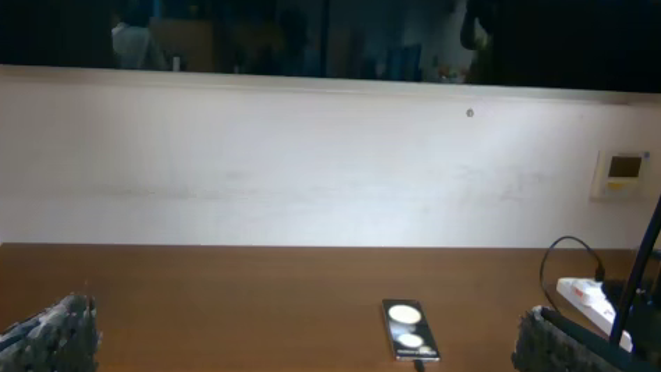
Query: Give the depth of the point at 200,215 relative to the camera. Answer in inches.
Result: 39.8 in
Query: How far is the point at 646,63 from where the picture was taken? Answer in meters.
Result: 1.112 m
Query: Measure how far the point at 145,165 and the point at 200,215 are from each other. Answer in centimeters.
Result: 16.1 cm
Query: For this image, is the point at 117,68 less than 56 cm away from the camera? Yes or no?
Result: no
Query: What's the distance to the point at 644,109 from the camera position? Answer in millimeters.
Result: 1090 mm
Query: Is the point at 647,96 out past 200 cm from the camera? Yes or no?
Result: no
